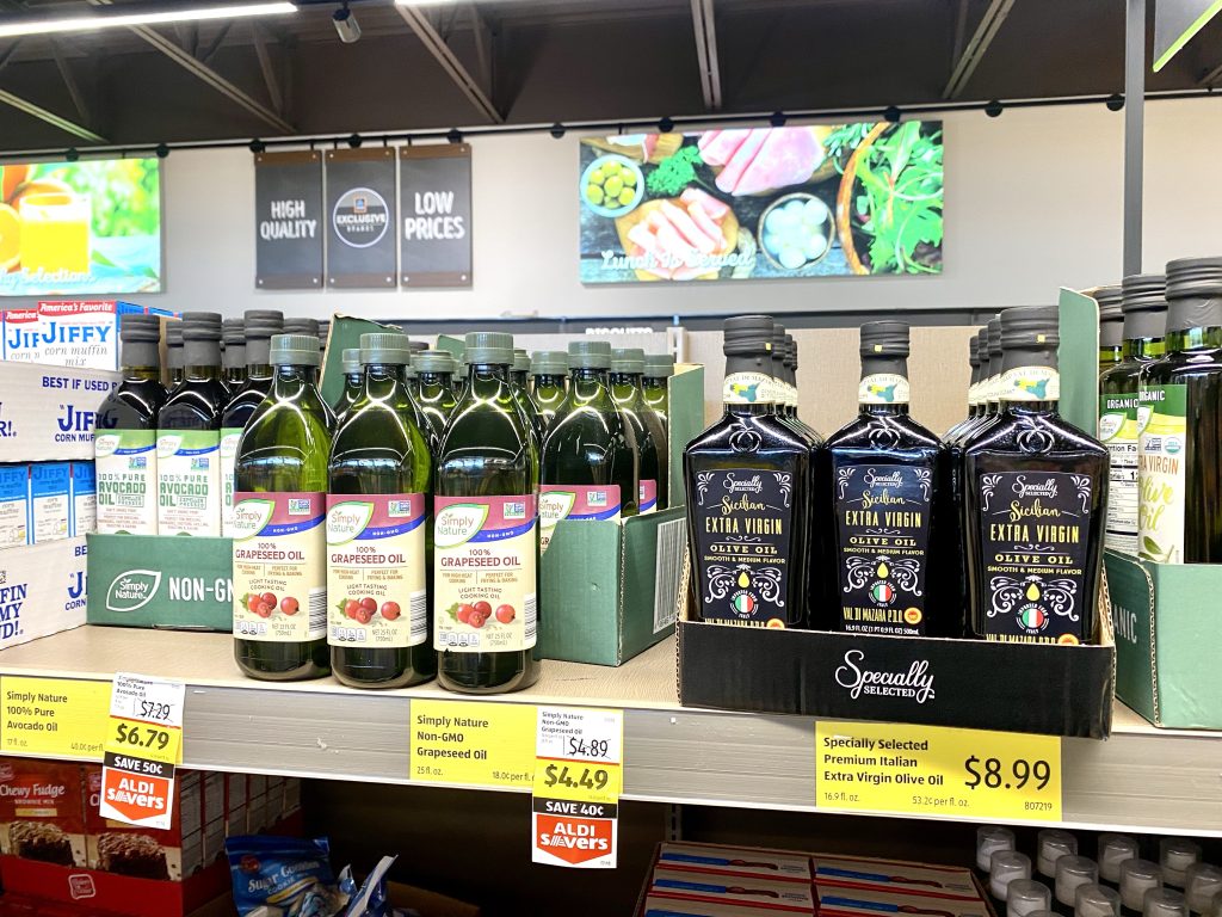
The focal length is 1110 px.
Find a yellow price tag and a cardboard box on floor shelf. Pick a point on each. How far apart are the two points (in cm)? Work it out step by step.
Yellow price tag: at (937, 771), depth ~ 73.3 cm
Cardboard box on floor shelf: at (920, 660), depth ~ 72.3 cm
Difference in the image plane ~ 7.7 cm
Depth difference = 73.3 - 72.3 = 1.0 cm
Straight-line distance = sqrt(difference in the image plane**2 + depth difference**2) = sqrt(7.7**2 + 1.0**2) = 7.8 cm
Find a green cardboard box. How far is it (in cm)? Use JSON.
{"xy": [161, 582], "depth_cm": 101.0}
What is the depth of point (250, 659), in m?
0.849
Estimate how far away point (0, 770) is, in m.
1.168
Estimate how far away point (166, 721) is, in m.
0.834
